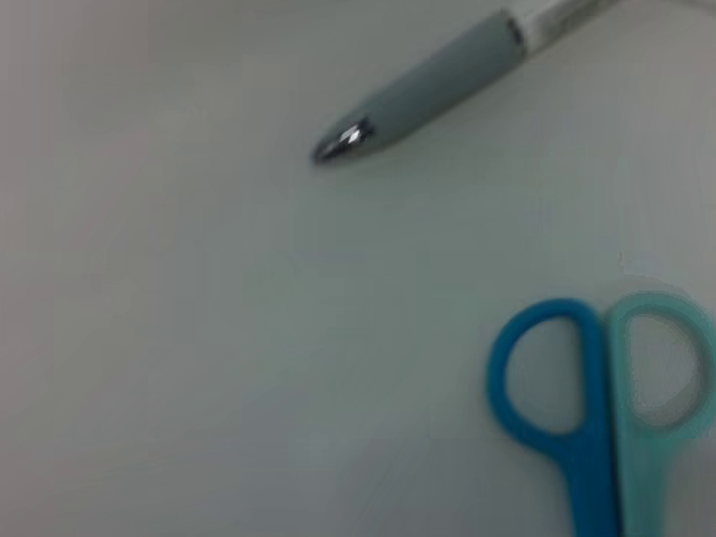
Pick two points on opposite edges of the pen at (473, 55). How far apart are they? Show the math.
True size ≈ 1.2 cm
Endpoints: (461, 37), (491, 82)
Size in the image = √((491 − 461)² + (82 − 37)²) = 54 px
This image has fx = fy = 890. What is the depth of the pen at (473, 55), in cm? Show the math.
Depth = focal length × true size / size in the image = 890 × 1.2 / 54 = 19.8 cm
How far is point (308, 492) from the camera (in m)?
0.206
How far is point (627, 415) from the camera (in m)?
0.199
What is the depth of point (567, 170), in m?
0.210
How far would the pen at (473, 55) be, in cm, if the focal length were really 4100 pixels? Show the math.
Depth = focal length × true size / size in the image = 4100 × 1.2 / 54 = 91.1 cm
